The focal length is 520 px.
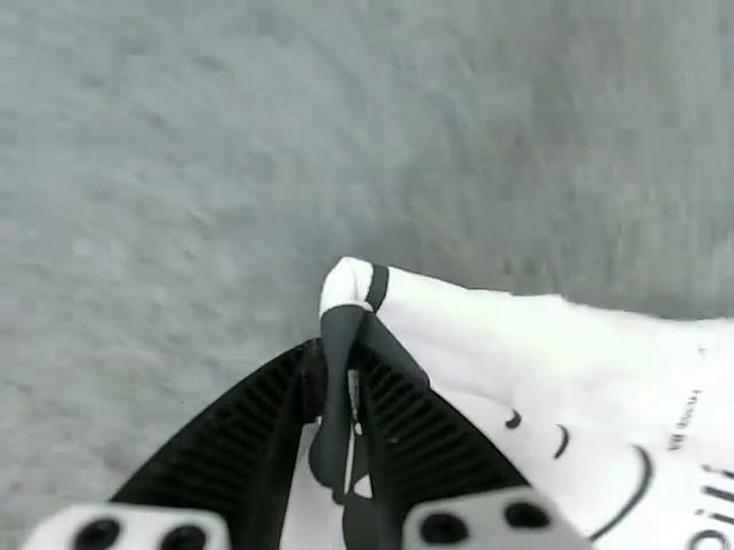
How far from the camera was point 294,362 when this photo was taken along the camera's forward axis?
4.77 inches

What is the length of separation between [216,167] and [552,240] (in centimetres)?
9.8

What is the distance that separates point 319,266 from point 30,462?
8.9cm

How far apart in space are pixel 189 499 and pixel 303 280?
68 mm

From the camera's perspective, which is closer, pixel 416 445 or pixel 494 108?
pixel 416 445

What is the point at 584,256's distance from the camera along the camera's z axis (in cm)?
15.6

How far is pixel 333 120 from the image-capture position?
0.469ft

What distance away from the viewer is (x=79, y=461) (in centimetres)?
13.4

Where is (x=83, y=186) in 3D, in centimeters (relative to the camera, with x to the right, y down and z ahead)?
(-6.8, -2.1, 13.2)

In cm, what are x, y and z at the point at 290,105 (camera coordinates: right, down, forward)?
(-1.7, -4.4, 14.2)

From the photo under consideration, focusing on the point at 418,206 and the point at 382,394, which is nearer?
the point at 382,394

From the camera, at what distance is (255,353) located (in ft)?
0.456

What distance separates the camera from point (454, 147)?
14.8cm

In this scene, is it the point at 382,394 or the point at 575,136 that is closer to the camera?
the point at 382,394

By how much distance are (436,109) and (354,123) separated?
0.023m

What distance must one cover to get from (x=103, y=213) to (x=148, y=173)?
1.5cm

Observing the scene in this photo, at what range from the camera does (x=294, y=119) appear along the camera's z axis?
142 mm

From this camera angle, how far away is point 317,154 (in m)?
0.142

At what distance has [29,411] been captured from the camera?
132 mm

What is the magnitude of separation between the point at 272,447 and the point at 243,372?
48 millimetres

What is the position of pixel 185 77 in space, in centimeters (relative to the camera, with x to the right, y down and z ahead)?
(-4.4, -5.0, 13.7)
